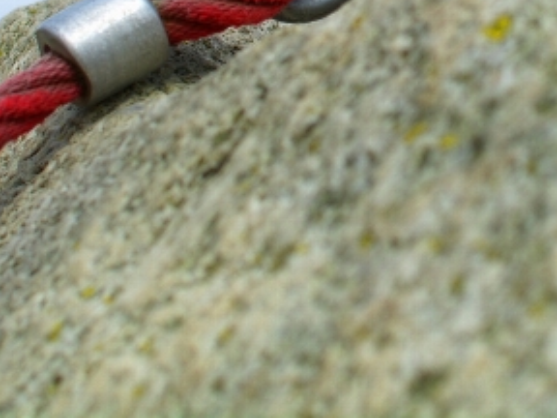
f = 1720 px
Q: Which is the closer of the two, the silver metal sleeve or the spot at pixel column 399, row 97?
A: The spot at pixel column 399, row 97
Q: Tell me the distance between the camera and the spot at pixel column 312, row 190. (Unit: mm)
A: Approx. 400 millimetres
Q: Measure how far the spot at pixel column 312, row 190 and the silver metal sleeve seen at column 107, row 39 are from each other. (Unit: mm)
A: Approx. 131 millimetres
Q: Please report the distance between the lens and the spot at pixel column 536, row 6. (Unit: mm)
A: Approx. 397 millimetres
Q: Let me know the depth of the spot at pixel column 283, row 138. (Unit: mm)
A: Approx. 417 millimetres
Q: Quick check: how far is the spot at pixel column 399, row 97 from the spot at pixel column 536, row 6 in mm?
A: Approx. 38 millimetres
